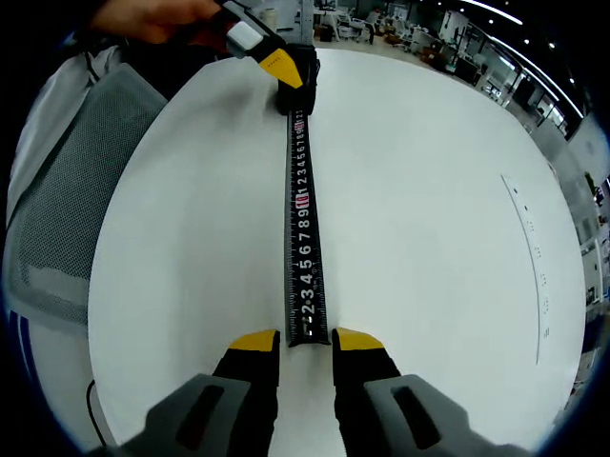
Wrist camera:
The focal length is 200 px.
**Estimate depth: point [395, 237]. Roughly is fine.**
158 millimeters.

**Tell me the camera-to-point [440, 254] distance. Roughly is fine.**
153 millimeters.

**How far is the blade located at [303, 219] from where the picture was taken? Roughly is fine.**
149 millimeters.

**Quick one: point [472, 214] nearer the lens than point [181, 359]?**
No.

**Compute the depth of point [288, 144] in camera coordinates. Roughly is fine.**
190 millimeters.

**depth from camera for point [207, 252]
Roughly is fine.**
149 millimeters.

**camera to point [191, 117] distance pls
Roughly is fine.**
225 millimeters.

